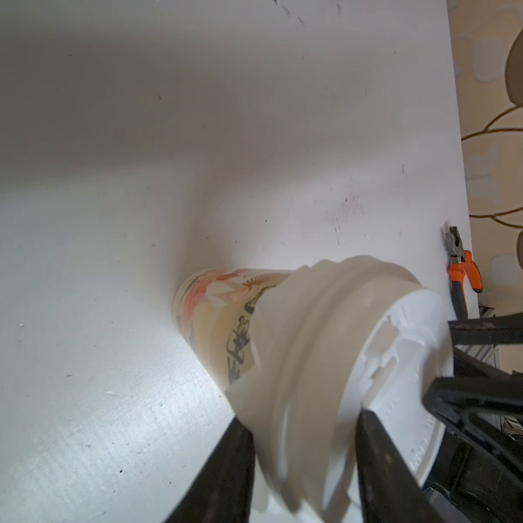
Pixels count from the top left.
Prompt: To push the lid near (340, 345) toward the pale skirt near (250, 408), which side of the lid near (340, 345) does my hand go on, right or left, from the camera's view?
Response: Right.

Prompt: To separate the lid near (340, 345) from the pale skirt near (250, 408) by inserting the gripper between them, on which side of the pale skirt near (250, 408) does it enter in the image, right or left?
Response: Right.

